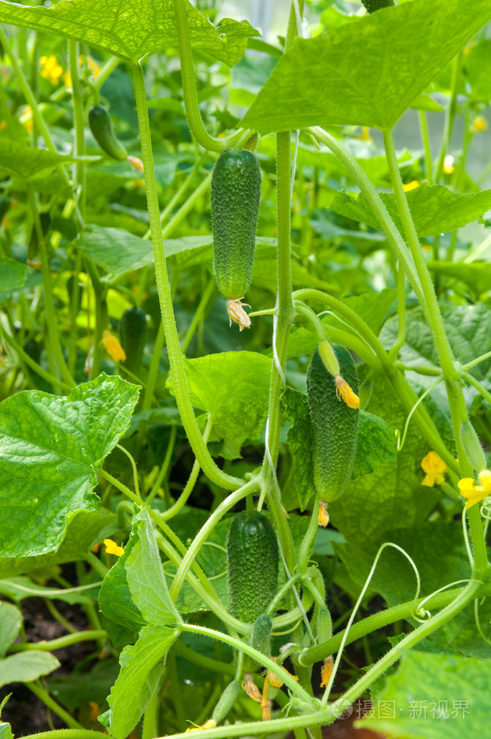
1. What is the distance between the camera and the cucumber at x=332, y=425? [cm]
The camera is 68.7 centimetres from the cucumber at x=332, y=425.
2. What's the camera's distance to the cucumber with yellow flower tip at x=235, y=225? [cm]
That's 66.5 centimetres.
3. distance from camera to the surface at x=69, y=475? [cm]
Roughly 74.6 centimetres.
4. how far between the cucumber at x=332, y=425 and the green stem at x=167, y=302
[cm]
I get 13.1 centimetres.
5. depth from camera for the green stem at x=167, y=302
[cm]
Around 69.7 centimetres.
6. Camera distance of the surface at x=125, y=19? [cm]
About 69.9 centimetres from the camera.
7. Depth comparison between the surface at x=188, y=517 and the surface at x=152, y=604: which is farther?
Farther: the surface at x=188, y=517
